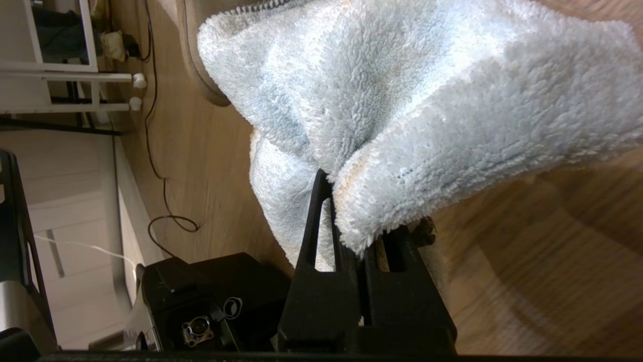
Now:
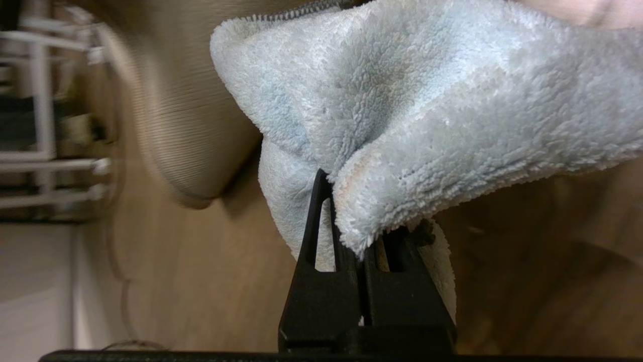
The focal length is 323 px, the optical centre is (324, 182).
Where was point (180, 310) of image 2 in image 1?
[208, 193]
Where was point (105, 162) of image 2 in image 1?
[140, 76]
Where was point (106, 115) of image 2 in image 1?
[139, 32]
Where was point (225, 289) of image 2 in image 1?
[241, 170]
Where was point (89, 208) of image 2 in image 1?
[128, 120]
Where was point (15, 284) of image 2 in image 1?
[71, 182]
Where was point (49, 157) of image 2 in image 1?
[94, 70]
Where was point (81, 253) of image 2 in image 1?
[121, 160]
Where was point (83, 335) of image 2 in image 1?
[128, 228]
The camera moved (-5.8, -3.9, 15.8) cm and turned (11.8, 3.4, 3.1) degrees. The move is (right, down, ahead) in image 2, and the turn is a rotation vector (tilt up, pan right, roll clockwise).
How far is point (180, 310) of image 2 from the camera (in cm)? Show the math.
Match in image 1: (208, 193)
Lens distortion: small
Without the rotation = (208, 193) rotated by (-11.8, -3.4, -3.1) degrees = (184, 269)
Parallax in y = 269 - 310 = -41 px
Pixels from centre = 269 - 182 = 87 px
Depth = (focal length × move down - pixels from centre × move ahead) / parallax = (323 × (-3.9) - 87 × 15.8) / (-41) = (-1259.7 - 1374.6) / (-41) = -2634.3 / (-41) = 64.3 cm
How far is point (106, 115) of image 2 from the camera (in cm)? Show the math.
Match in image 1: (139, 32)
Lens distortion: small
Without the rotation = (139, 32) rotated by (-11.8, -3.4, -3.1) degrees = (120, 113)
Parallax in x = 120 - 106 = 14 px
Pixels from centre = 120 - 324 = -204 px
Depth = (focal length × move right - pixels from centre × move ahead) / parallax = (323 × (-5.8) - (-204) × 15.8) / 14 = (-1873.4 - (-3223.2)) / 14 = 1349.8 / 14 = 96.4 cm
